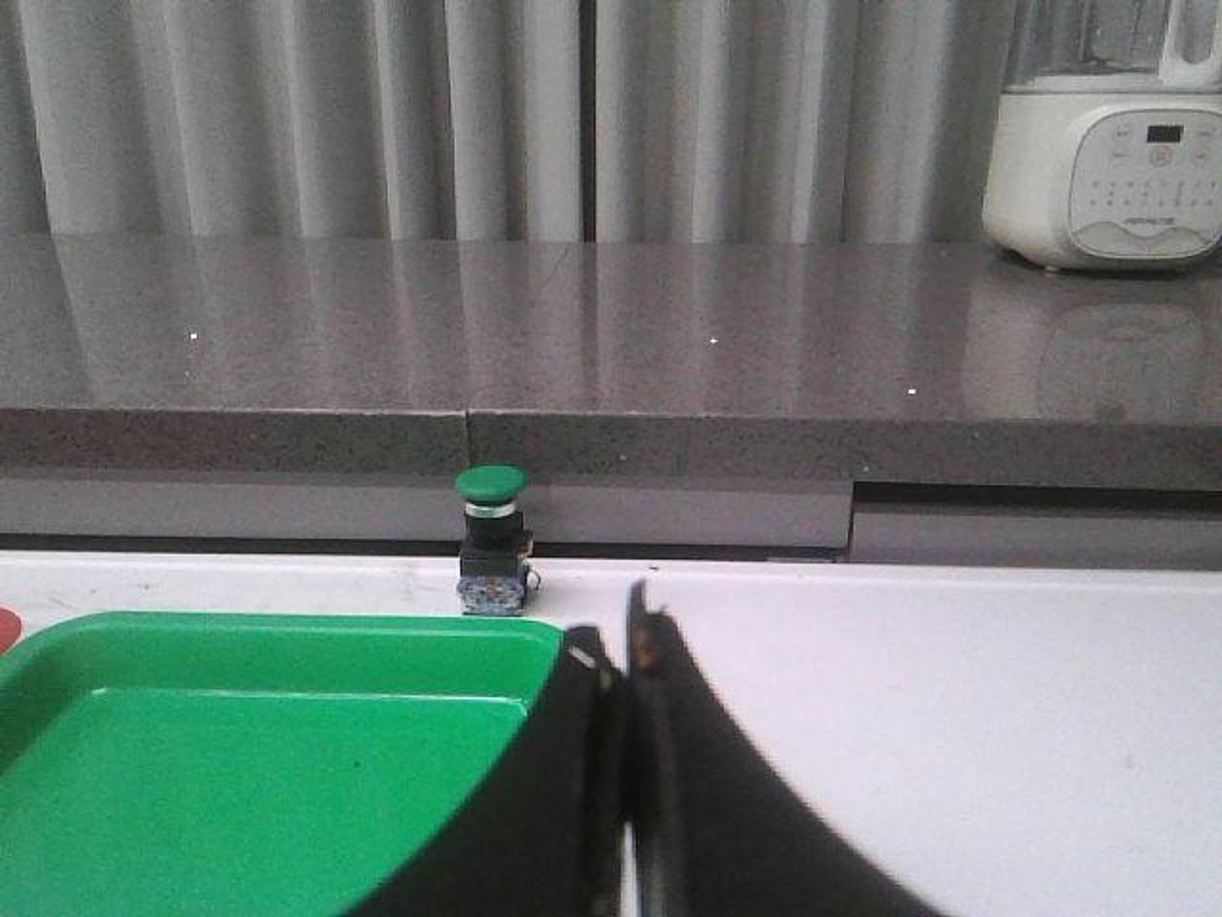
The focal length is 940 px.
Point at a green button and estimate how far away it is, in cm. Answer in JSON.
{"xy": [485, 482], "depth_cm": 49.4}
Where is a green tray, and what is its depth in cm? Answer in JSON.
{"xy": [243, 765], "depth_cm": 39.4}
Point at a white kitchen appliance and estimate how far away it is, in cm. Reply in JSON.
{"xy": [1104, 170], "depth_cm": 85.4}
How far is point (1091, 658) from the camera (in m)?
0.474
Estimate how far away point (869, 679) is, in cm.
45.7
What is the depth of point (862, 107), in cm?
102.7
